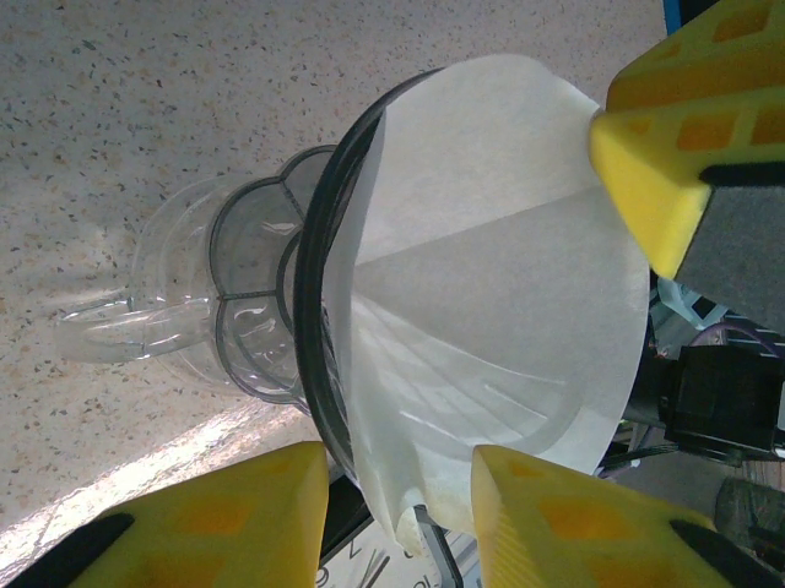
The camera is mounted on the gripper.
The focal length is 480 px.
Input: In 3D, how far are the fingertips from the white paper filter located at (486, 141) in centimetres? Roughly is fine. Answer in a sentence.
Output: The white paper filter located at (486, 141) sits 8 cm from the gripper's fingertips.
